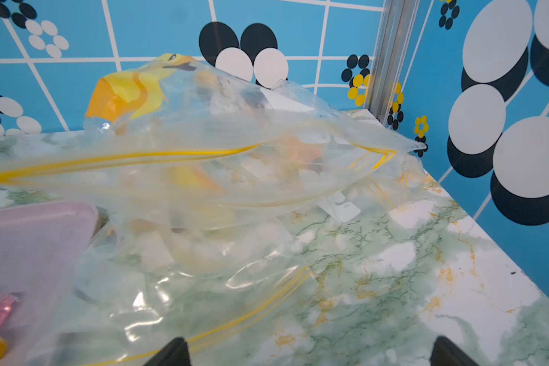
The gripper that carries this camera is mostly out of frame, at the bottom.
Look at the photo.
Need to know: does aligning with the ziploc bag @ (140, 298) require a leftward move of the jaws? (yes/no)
Yes.
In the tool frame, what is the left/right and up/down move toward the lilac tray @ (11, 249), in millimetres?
The gripper should go 238 mm to the left and 30 mm down.
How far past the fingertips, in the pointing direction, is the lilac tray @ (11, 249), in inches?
Close to 4.0 in.
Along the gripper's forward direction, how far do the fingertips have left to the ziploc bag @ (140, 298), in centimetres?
Estimated 7.4 cm.
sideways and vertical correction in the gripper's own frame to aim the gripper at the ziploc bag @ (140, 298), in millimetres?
The in-plane displacement from the gripper axis to the ziploc bag @ (140, 298) amounts to 121 mm to the left and 50 mm down.
